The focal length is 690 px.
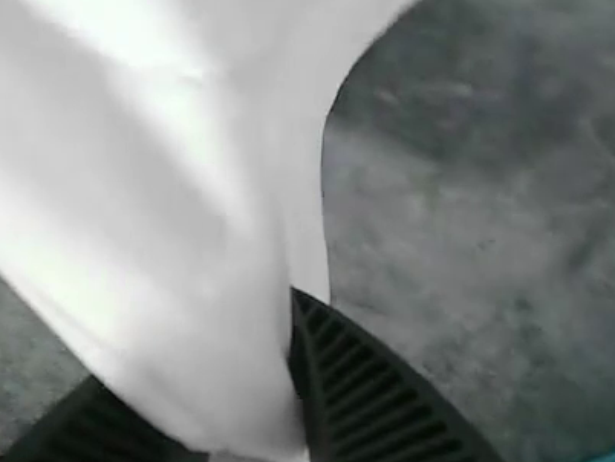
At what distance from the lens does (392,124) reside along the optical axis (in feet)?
0.632

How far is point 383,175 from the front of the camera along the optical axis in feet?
0.659

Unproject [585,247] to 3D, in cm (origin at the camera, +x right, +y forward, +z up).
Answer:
(8.4, 21.0, -0.5)

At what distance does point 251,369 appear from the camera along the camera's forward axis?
4.51 inches

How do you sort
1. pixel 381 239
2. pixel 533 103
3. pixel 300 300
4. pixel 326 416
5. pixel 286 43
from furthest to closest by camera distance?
pixel 381 239 > pixel 533 103 > pixel 286 43 > pixel 300 300 > pixel 326 416

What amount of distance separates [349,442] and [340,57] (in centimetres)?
11.0

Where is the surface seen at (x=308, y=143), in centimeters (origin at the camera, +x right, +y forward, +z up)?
(0.0, 17.9, 2.3)

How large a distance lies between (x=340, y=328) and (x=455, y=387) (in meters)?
0.133

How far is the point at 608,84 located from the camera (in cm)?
18.4

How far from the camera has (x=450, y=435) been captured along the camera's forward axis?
93 millimetres

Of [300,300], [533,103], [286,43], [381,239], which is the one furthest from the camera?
[381,239]

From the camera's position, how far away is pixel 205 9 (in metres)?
0.148

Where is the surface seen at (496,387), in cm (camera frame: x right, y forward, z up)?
(6.5, 23.9, -5.3)

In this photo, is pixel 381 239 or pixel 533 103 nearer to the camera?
pixel 533 103

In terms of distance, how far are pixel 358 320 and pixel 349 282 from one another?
1.5cm

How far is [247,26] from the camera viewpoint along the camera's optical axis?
154 mm

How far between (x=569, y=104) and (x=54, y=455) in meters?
0.157

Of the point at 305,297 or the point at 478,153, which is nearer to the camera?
the point at 305,297

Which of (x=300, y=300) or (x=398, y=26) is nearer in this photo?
(x=300, y=300)

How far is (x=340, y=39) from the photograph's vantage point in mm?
170

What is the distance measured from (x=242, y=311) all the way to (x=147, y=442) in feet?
0.098

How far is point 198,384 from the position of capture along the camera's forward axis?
4.24 inches

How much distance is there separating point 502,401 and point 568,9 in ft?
0.438
